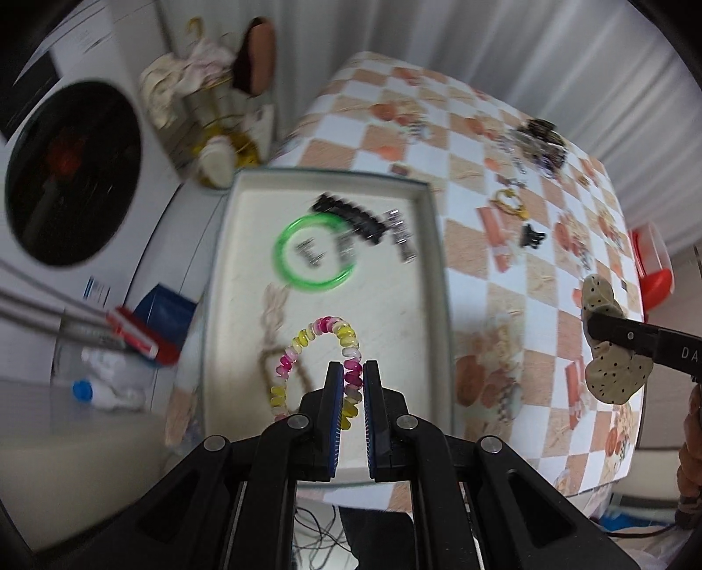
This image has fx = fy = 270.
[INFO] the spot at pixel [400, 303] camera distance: 10 in
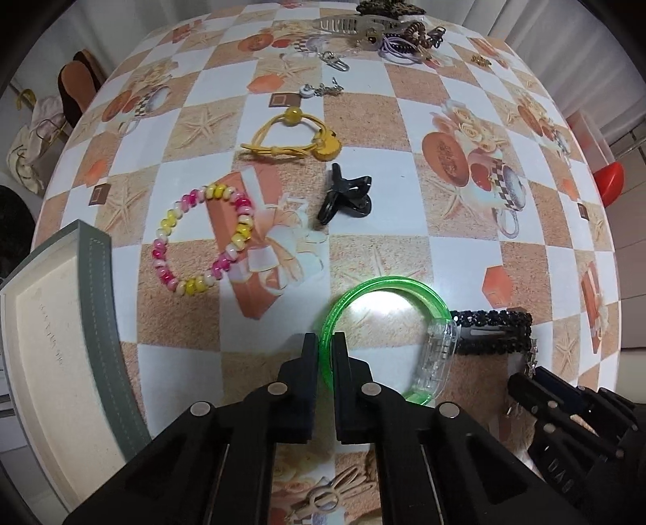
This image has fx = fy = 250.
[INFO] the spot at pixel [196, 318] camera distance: 5 in
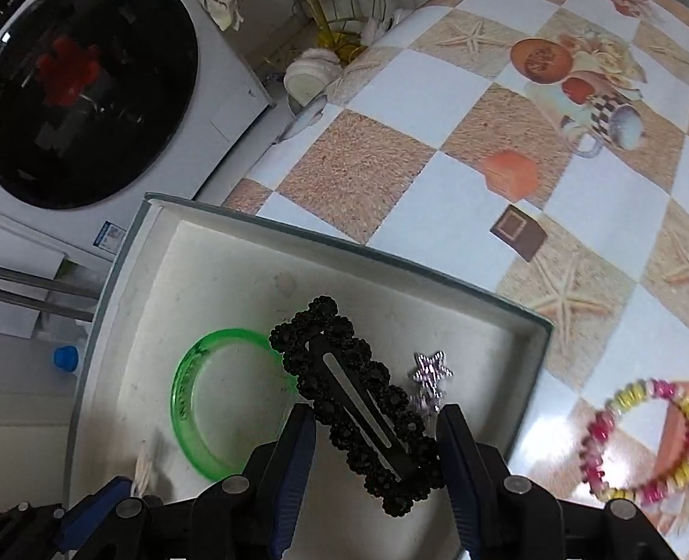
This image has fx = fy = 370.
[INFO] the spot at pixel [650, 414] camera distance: 5 in
